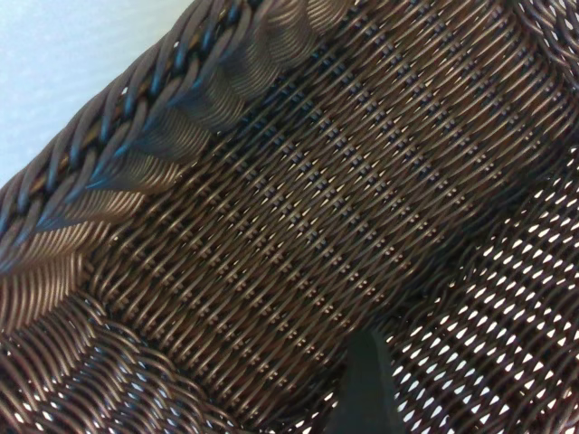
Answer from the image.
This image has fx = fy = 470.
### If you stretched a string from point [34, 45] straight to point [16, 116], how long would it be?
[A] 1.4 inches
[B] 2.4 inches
[A] 1.4 inches

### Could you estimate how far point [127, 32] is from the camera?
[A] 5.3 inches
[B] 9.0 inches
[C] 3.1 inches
[B] 9.0 inches

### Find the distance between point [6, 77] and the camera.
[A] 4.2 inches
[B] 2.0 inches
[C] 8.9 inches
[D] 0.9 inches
[C] 8.9 inches

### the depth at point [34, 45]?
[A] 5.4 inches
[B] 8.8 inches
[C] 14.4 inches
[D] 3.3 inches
[B] 8.8 inches

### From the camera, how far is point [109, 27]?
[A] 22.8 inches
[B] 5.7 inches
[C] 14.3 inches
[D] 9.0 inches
[D] 9.0 inches

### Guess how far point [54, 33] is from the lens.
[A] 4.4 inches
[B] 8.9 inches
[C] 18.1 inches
[B] 8.9 inches

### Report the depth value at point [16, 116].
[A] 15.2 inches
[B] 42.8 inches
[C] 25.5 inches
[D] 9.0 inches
[D] 9.0 inches

